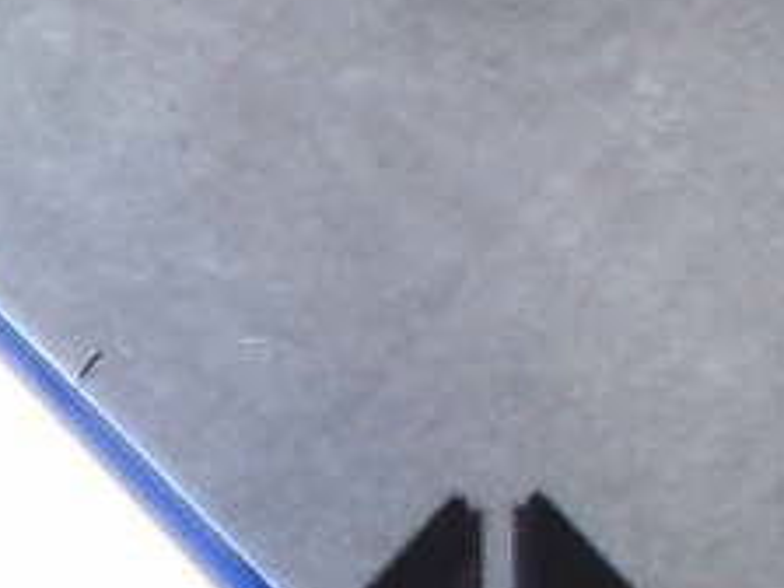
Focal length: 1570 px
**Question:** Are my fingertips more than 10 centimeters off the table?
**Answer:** yep

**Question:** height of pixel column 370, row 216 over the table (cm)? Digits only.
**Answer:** 0.0

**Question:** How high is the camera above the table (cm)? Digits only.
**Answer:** 36.2

